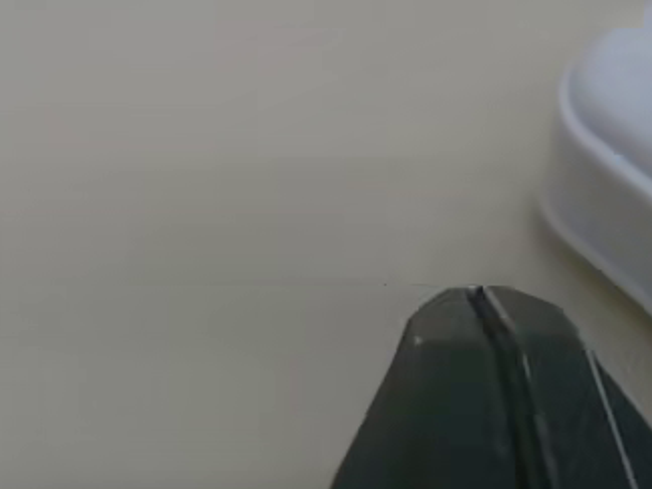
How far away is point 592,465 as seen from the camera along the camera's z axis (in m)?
0.06

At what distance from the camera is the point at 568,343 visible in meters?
0.07

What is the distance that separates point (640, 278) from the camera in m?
0.10

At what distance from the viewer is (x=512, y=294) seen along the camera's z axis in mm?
78

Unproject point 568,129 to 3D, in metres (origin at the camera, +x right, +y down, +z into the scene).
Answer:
(0.030, -0.014, 0.098)

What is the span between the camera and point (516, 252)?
0.11m

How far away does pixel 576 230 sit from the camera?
0.342 ft

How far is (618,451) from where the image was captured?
61 mm

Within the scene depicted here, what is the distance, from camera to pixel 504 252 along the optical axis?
11.2 centimetres

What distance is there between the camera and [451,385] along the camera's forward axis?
6.7 centimetres

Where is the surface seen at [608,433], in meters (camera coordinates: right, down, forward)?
(0.023, 0.015, 0.063)
